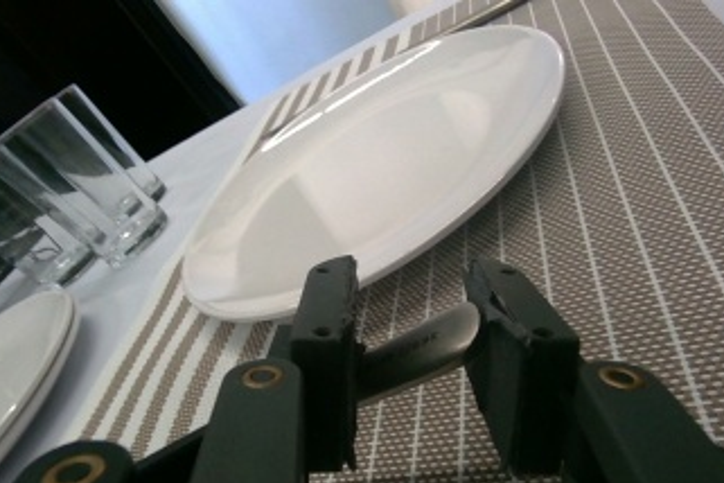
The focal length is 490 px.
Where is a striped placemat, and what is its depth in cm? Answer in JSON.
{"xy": [666, 217], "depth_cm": 13.4}
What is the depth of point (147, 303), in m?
0.28
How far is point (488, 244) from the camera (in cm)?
16.5
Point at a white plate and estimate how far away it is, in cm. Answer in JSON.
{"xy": [398, 154], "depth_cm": 23.8}
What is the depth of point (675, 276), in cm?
12.1
